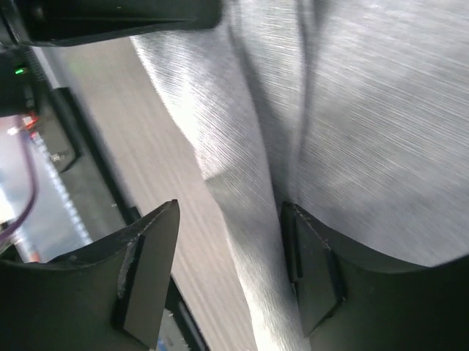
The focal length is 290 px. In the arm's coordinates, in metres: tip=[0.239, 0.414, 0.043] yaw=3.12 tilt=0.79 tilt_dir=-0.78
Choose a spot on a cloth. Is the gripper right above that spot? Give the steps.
Cloth: at (326, 106)
Spot straight below the gripper: (230, 209)
Offset right in the picture ≈ 0.037 m
Offset up in the picture ≈ 0.053 m
Picture right, in the arm's axes = (cos(yaw), sin(yaw)) = (cos(3.12), sin(3.12)) = (-1.000, 0.022)
Picture up, in the arm's axes = (-sin(yaw), cos(yaw)) = (-0.022, -1.000)
Move = offset right × picture right + offset up × picture up = 0.037 × (-1.000, 0.022) + 0.053 × (-0.022, -1.000) = (-0.038, -0.052) m
New position = tip + move = (0.239, 0.414) + (-0.038, -0.052) = (0.201, 0.362) m
Distance to move = √((-0.038)² + (-0.052)²) = 0.064 m
Lined up (within 0.02 m)? 0.064 ≥ 0.02, so no
